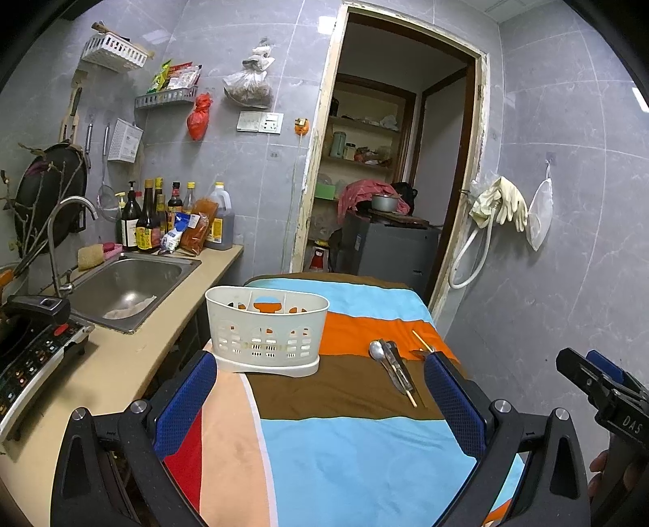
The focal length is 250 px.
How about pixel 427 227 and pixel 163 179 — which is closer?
pixel 163 179

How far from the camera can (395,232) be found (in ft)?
4.518

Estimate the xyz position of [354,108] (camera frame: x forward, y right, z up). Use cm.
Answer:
(188.6, 31.5, 161.2)

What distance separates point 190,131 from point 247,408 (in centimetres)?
93.0

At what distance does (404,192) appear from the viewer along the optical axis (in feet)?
6.191

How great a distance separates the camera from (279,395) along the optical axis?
0.350 metres

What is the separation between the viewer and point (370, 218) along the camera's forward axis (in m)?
1.483

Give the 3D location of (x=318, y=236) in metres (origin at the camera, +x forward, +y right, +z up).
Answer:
(2.266, -0.022, 0.424)

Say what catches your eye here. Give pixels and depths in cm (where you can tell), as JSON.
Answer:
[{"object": "tap", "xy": [51, 249]}, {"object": "white slotted utensil caddy", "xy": [266, 330], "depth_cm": 34.6}, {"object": "steel sink", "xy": [126, 284], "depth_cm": 68.7}, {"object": "chopstick", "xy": [393, 366], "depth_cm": 44.9}, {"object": "induction cooker", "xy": [29, 349]}]

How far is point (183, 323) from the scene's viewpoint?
0.471 m

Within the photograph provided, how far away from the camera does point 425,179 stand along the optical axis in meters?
1.696

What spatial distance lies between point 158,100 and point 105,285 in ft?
2.325

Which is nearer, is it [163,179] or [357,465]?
[357,465]

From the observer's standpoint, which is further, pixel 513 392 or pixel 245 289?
pixel 513 392

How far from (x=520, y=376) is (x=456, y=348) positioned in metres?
0.455

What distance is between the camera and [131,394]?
267 mm

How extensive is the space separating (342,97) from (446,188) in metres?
1.331

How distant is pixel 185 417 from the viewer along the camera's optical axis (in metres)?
0.075
